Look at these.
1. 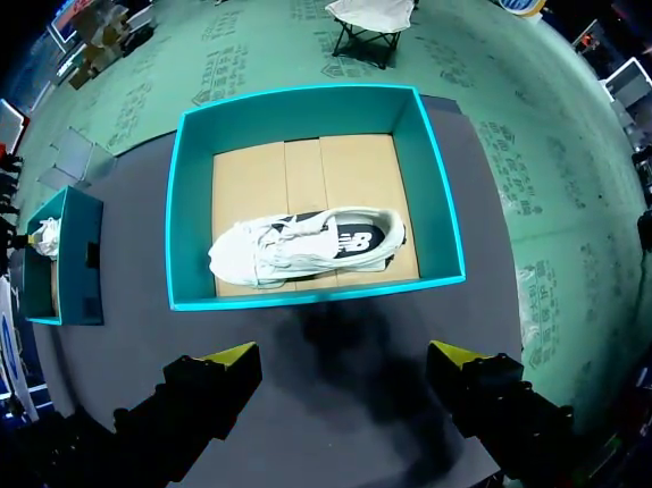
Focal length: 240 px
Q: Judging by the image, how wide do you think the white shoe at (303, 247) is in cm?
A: The white shoe at (303, 247): about 7.4 cm.
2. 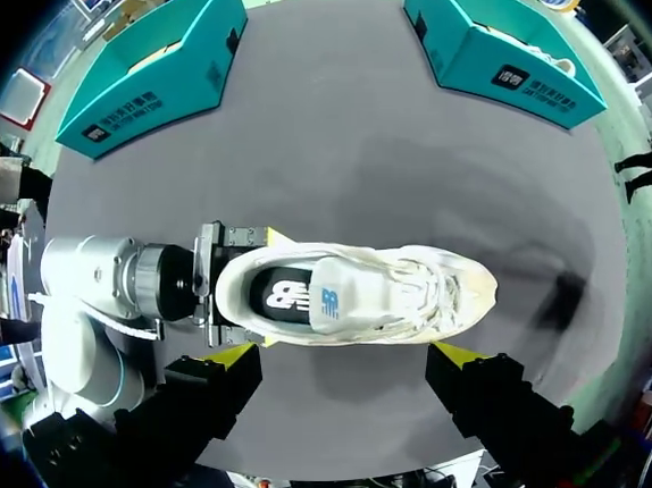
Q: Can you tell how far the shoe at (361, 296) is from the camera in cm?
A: Approximately 20.1 cm.
